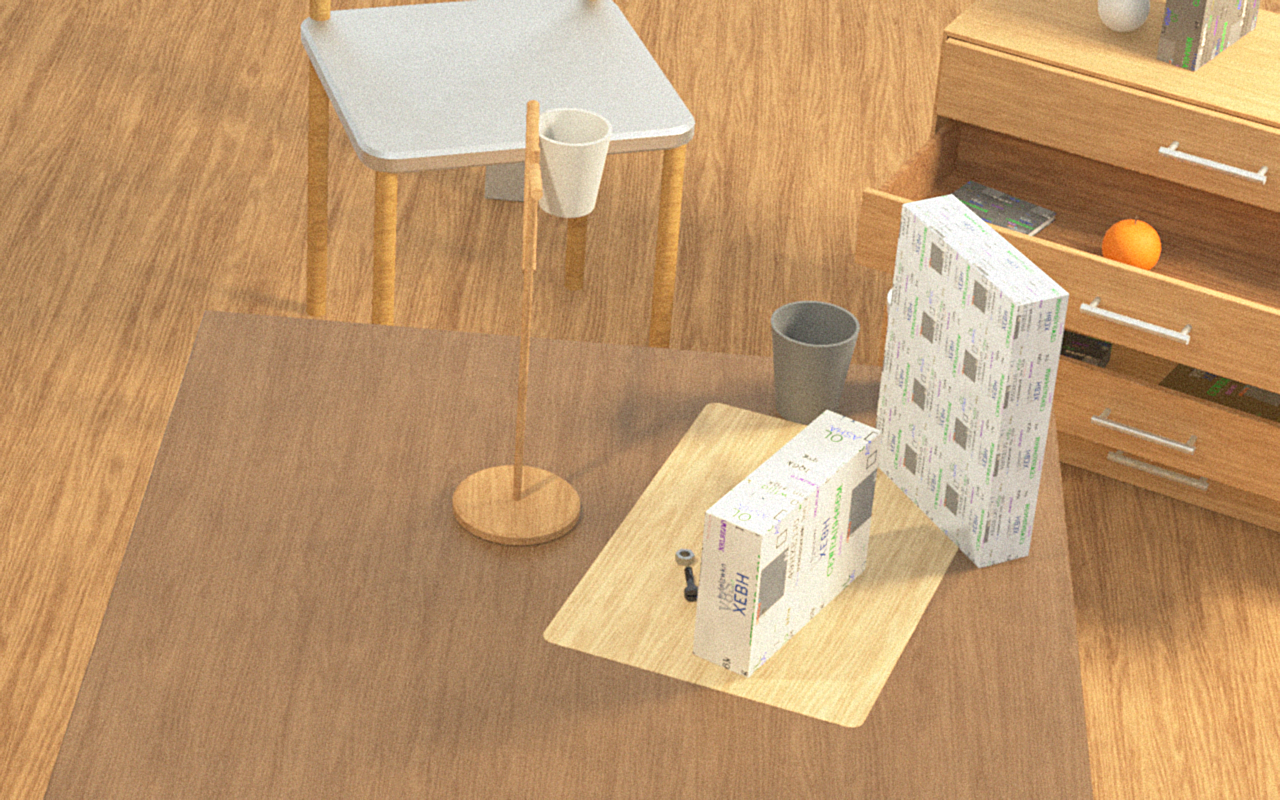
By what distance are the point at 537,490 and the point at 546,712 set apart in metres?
0.327

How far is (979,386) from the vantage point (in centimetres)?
300.3

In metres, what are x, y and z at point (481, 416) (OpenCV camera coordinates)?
(-0.158, 0.016, 3.239)

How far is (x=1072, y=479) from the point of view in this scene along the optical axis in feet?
14.275

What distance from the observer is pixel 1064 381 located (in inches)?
164.81

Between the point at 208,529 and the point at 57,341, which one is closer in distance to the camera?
the point at 208,529

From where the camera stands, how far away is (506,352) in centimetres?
334.5

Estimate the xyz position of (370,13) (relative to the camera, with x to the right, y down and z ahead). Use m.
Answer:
(-0.362, -0.519, 4.366)

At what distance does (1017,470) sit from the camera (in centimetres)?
302.5

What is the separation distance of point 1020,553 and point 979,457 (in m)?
0.117

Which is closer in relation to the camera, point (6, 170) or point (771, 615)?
point (771, 615)

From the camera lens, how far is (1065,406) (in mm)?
4203

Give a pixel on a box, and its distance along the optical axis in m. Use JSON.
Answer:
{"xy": [968, 378], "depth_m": 3.018}

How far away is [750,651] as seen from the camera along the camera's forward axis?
288.4 centimetres

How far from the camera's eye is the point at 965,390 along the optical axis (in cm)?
302.7

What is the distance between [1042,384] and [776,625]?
335 mm

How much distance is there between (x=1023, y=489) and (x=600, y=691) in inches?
18.24

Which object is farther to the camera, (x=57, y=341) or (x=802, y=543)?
(x=57, y=341)
